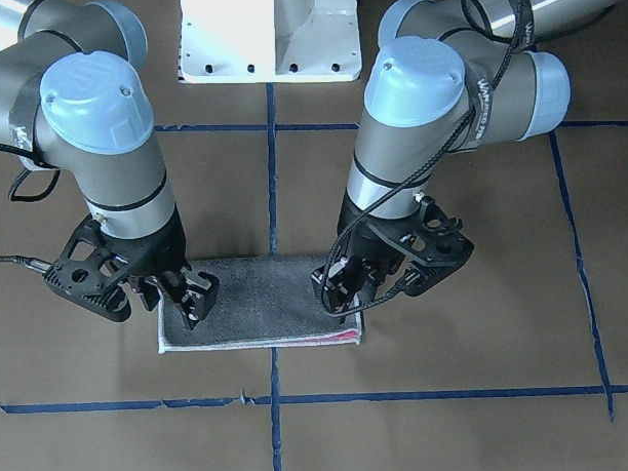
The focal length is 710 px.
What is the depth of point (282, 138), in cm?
98.2
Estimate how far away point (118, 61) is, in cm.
54.1
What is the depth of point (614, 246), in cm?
93.8
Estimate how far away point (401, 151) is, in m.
0.605
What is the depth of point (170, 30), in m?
1.058
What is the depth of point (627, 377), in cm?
86.6
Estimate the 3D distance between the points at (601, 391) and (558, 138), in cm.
37.9
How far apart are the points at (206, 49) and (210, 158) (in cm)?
18.3
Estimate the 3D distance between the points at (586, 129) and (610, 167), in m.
0.067
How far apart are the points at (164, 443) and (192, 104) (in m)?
0.490
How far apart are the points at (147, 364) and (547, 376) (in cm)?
48.2
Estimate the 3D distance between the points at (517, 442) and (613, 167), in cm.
43.7
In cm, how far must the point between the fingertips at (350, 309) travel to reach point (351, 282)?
7.0
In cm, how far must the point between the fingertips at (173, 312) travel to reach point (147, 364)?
8.0
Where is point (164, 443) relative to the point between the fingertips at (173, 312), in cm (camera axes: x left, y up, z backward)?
1.0, -15.0, 0.4
